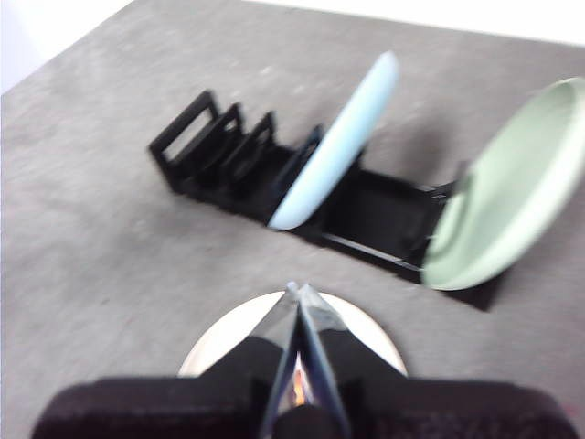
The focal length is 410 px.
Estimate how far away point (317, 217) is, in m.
0.435
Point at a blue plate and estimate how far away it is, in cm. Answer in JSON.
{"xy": [343, 137], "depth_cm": 31.6}
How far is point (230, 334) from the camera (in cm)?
39.1
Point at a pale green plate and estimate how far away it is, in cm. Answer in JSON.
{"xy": [512, 192], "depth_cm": 35.9}
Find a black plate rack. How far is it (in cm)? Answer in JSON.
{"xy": [211, 151], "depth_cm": 52.0}
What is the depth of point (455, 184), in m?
0.434
